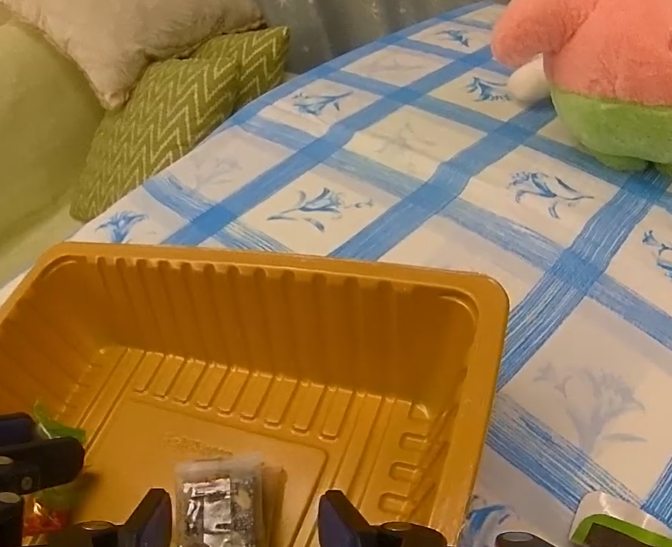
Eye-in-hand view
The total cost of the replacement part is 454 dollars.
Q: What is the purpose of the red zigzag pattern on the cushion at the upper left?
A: The zigzag-patterned cushion is green with pale lines, not red.
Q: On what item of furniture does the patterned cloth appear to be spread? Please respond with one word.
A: Table
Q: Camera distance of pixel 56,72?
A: 41.1 inches
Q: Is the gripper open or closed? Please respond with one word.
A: Open
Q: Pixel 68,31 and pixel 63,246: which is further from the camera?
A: pixel 68,31
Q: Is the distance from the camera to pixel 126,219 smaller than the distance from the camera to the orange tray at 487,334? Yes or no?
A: no
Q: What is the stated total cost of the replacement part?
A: 454 dollars
